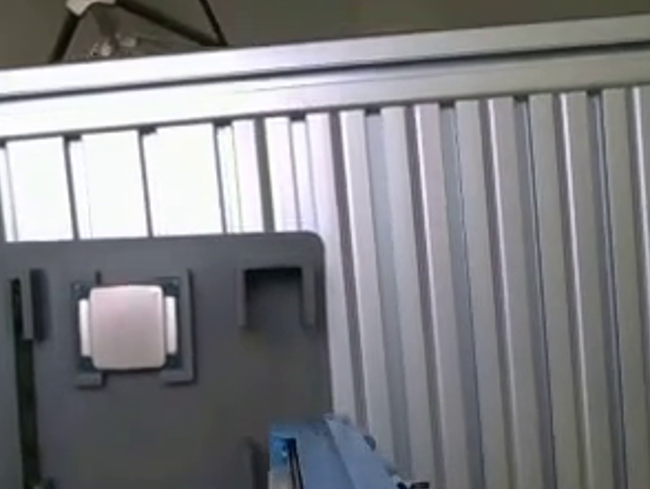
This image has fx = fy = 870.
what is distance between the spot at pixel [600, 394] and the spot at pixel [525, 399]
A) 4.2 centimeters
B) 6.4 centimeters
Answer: A) 4.2 centimeters
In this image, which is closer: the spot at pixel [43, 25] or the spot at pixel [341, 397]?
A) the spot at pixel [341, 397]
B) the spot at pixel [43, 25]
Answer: A) the spot at pixel [341, 397]
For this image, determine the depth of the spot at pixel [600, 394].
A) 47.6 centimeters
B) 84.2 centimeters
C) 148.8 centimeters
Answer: A) 47.6 centimeters
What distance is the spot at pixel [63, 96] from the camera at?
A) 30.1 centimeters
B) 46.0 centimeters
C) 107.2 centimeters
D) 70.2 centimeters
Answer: B) 46.0 centimeters
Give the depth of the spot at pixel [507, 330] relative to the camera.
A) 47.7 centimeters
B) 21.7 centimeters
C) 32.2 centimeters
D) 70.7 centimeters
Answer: A) 47.7 centimeters
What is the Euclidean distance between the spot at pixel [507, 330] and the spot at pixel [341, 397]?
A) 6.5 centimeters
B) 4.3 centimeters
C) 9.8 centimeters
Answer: C) 9.8 centimeters
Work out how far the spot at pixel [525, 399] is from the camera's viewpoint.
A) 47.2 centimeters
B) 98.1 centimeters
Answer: A) 47.2 centimeters
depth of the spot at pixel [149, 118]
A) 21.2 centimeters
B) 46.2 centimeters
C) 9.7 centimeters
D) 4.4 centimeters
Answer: B) 46.2 centimeters
